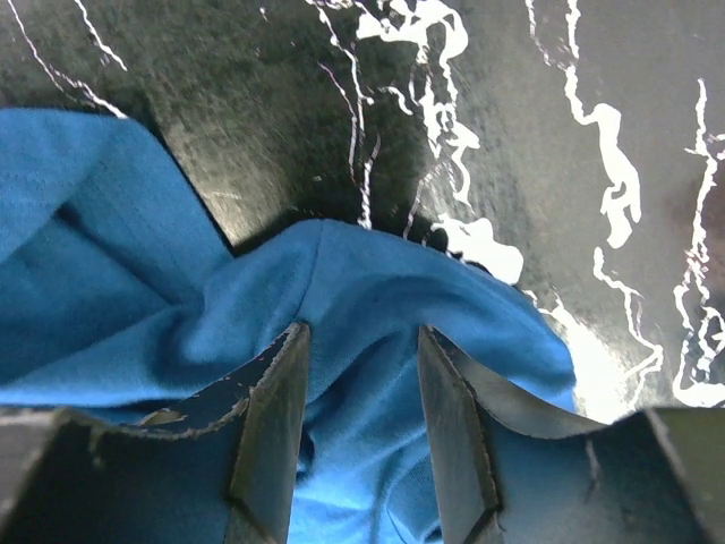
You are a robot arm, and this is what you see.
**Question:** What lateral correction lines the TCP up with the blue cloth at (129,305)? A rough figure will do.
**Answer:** left 74 mm

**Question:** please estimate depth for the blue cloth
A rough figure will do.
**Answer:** approximately 141 mm

